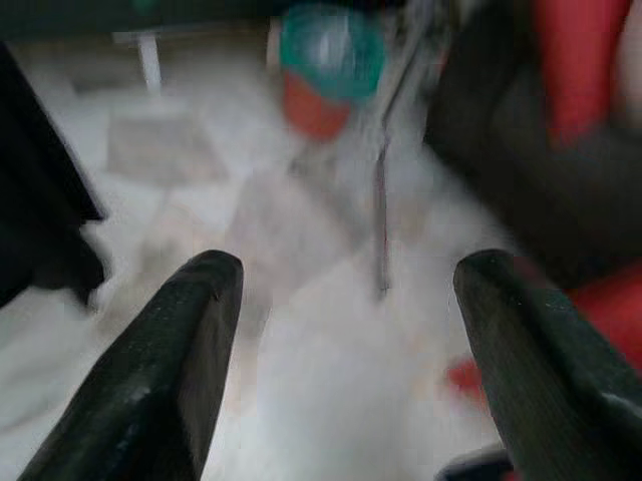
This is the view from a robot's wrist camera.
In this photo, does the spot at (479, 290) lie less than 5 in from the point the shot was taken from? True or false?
True
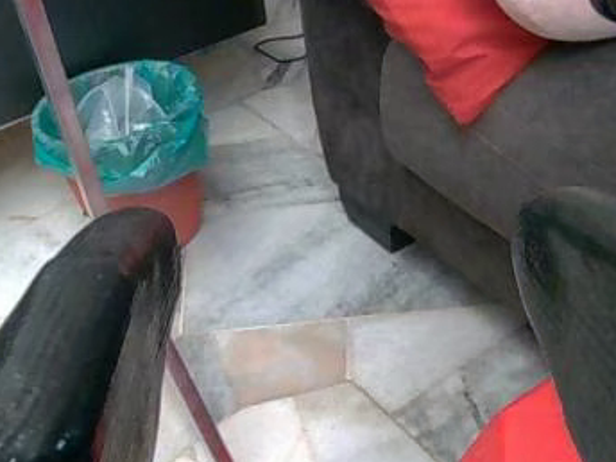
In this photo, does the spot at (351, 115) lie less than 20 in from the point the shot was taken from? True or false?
False
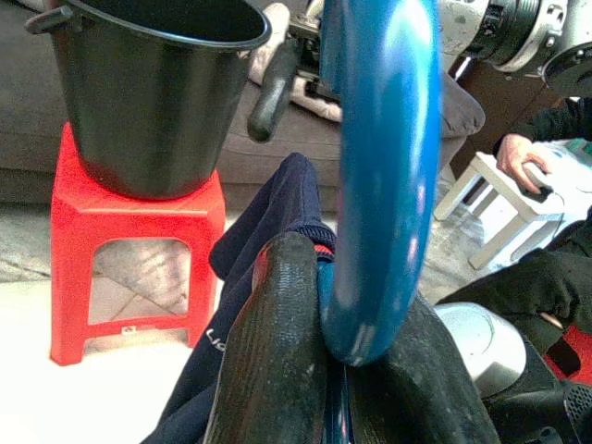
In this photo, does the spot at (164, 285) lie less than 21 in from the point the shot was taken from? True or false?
False
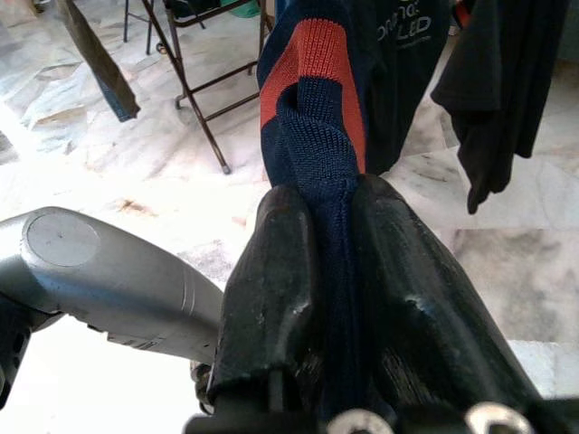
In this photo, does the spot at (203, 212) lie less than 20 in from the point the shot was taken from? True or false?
False
